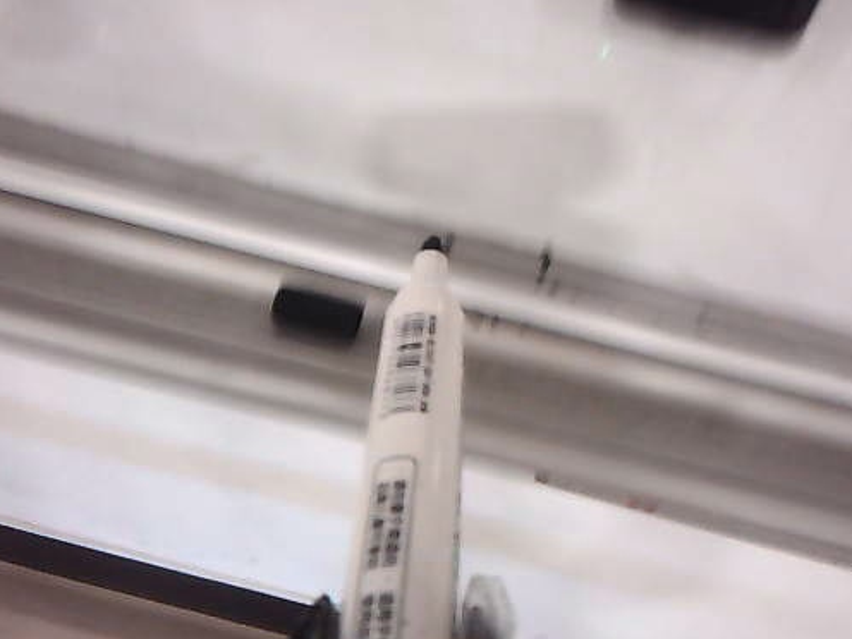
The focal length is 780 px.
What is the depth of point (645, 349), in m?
0.31
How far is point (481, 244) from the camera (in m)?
0.29
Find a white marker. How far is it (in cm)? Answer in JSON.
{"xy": [401, 595], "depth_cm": 9.3}
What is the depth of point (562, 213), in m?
0.28
